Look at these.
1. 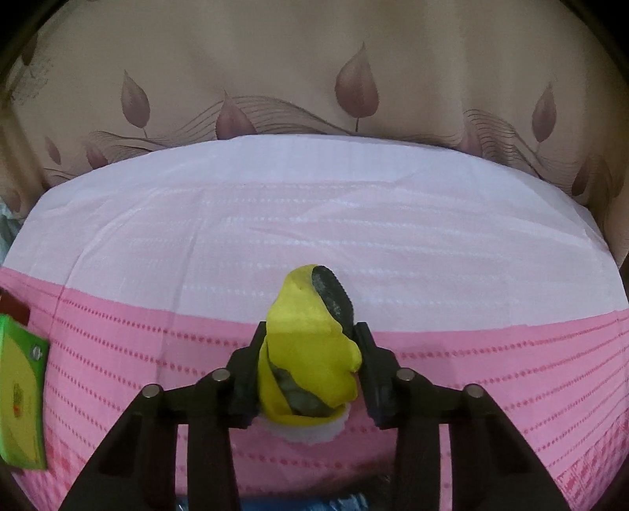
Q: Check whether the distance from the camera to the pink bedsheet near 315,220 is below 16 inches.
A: yes
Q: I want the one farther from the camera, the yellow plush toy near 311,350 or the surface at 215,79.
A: the surface at 215,79
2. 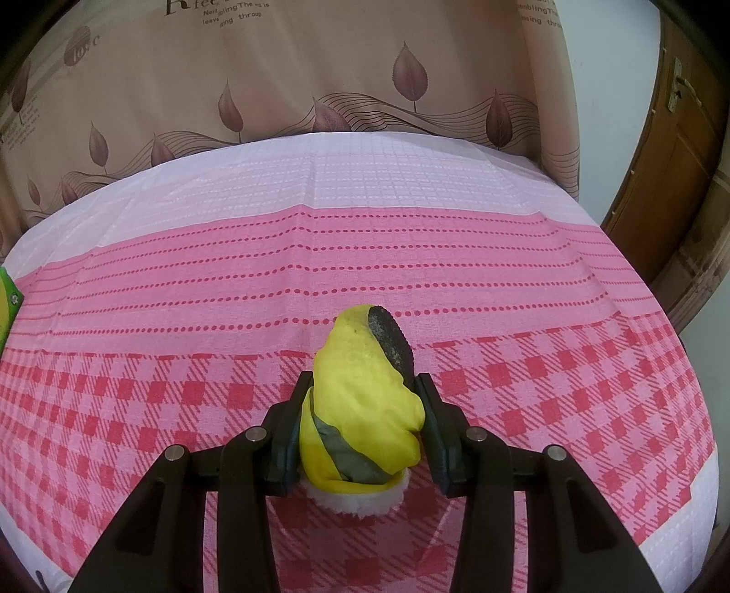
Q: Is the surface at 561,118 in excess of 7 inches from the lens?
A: yes
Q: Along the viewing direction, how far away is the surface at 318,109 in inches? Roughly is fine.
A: ~14 inches
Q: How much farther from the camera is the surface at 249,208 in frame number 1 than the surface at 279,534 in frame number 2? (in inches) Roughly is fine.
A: 4 inches
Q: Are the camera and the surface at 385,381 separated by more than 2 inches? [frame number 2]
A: yes
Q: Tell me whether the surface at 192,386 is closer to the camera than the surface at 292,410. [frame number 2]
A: no
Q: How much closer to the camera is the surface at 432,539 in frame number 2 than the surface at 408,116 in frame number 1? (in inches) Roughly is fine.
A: 5 inches
